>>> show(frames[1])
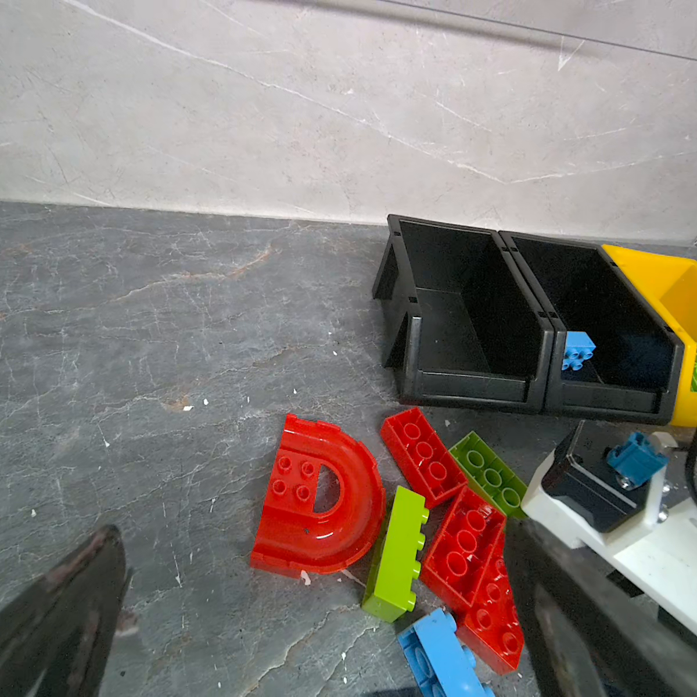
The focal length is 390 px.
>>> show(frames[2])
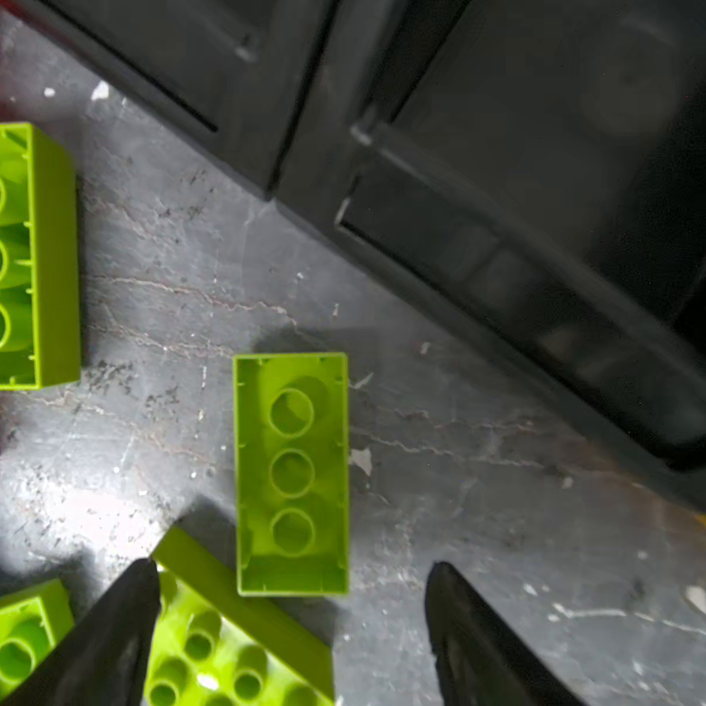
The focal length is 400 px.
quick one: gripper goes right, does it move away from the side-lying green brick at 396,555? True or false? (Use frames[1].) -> false
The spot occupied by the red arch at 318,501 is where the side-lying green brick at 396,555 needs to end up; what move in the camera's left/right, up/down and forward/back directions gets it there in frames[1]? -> left by 1.8 inches / up by 0.5 inches / forward by 1.6 inches
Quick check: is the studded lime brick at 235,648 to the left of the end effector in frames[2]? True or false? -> true
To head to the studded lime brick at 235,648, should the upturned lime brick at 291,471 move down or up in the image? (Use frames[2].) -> down
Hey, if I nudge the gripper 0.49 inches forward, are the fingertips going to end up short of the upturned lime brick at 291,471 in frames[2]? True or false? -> true
